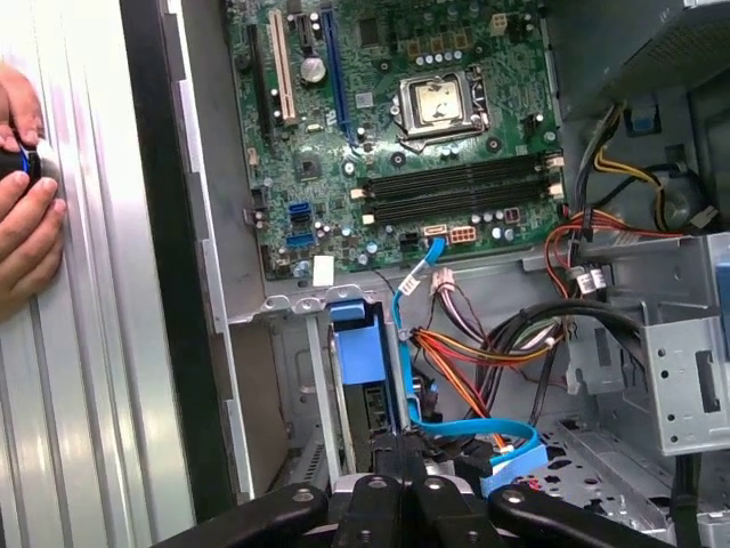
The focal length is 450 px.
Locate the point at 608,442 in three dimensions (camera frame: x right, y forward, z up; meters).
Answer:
(0.175, 0.321, -0.117)

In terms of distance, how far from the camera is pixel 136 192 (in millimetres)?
386

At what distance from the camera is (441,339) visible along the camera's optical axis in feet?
1.00

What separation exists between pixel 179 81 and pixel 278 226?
0.520 ft

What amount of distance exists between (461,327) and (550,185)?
12.3 cm

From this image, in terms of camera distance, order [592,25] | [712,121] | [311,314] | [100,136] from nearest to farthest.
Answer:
1. [311,314]
2. [592,25]
3. [712,121]
4. [100,136]

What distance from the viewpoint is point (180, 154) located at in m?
0.21

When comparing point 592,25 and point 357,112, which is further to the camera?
point 357,112

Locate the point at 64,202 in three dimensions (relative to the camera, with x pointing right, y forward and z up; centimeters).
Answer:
(-25.9, 38.5, 6.6)

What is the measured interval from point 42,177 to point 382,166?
28.6cm

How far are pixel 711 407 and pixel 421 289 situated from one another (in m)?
0.20

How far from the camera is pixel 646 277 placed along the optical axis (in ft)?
0.85

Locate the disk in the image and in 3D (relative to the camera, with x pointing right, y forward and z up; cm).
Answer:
(365, 355), at (0.0, 21.8, -3.7)

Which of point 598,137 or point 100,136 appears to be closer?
point 598,137

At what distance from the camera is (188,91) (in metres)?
0.21

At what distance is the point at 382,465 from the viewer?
0.464 feet

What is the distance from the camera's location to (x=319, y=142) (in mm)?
357

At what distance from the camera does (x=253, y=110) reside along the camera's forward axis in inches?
14.16
